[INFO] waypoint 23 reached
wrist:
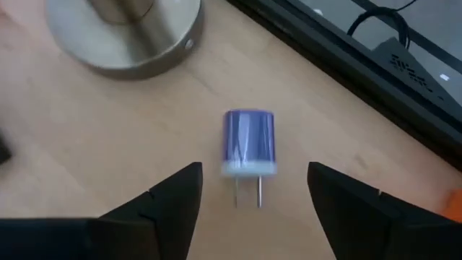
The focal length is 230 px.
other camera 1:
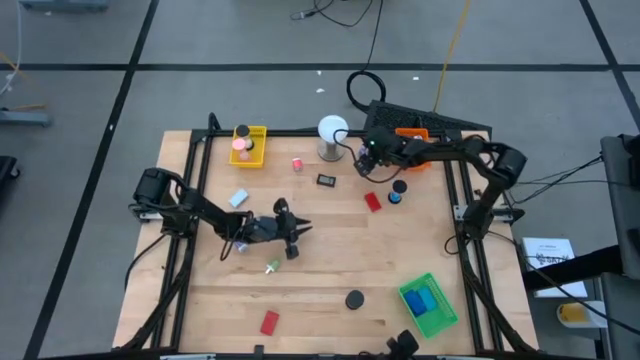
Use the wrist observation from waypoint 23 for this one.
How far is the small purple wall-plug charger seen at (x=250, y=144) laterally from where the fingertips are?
left by 0.001 metres

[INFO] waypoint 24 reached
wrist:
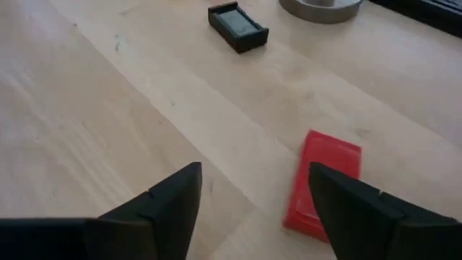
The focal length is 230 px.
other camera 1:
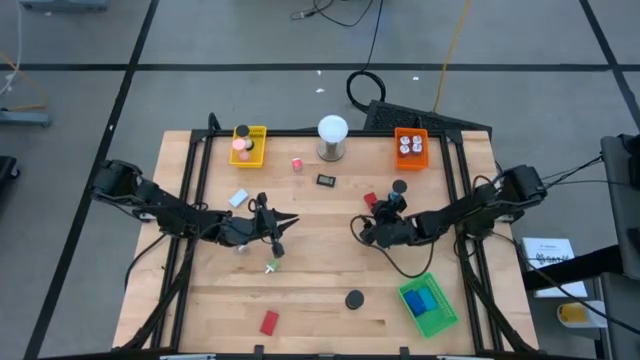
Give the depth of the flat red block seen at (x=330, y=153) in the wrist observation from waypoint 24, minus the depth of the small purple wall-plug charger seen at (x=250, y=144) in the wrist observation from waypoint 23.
0.022 metres

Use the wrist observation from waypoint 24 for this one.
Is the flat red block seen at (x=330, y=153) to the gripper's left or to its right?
right

